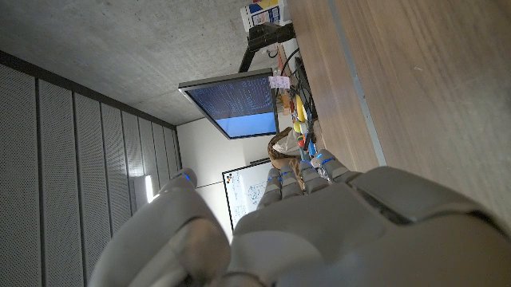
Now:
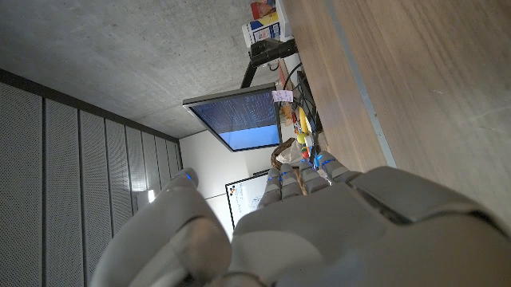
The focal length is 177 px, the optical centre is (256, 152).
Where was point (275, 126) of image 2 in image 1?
[271, 113]
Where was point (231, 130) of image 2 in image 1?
[229, 116]
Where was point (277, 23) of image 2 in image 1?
[276, 7]
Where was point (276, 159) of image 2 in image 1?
[273, 147]
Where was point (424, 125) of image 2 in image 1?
[405, 103]
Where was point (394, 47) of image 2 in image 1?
[381, 25]
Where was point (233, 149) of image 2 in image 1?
[230, 136]
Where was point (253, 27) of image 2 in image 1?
[252, 10]
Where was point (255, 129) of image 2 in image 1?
[252, 116]
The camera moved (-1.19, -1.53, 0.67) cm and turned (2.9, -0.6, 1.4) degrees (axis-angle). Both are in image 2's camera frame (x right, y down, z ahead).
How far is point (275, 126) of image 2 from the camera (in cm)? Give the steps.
In image 1: (271, 113)
Lens distortion: small
Without the rotation = (271, 113) rotated by (-2.9, 0.6, -1.4) degrees = (272, 122)
Disparity in y = 122 - 126 = -4 px, too small to triangulate
Depth ≈ 93.2 cm
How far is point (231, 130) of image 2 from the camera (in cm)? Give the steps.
In image 1: (229, 116)
Lens distortion: small
Without the rotation = (229, 116) rotated by (-2.9, 0.6, -1.4) degrees = (230, 126)
Disparity in y = 126 - 130 = -4 px, too small to triangulate
Depth ≈ 94.0 cm
